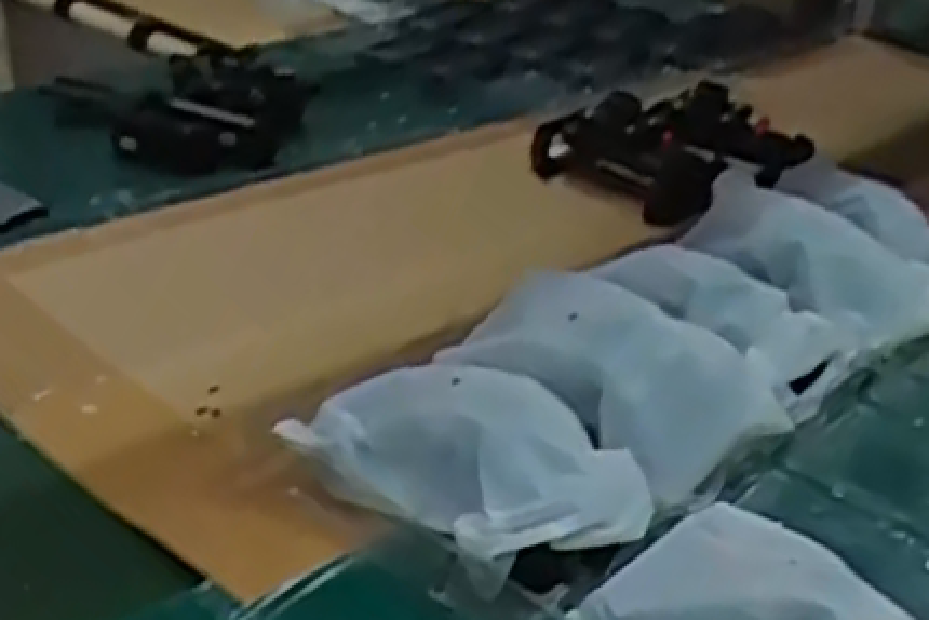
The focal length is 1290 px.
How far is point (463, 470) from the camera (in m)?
0.563
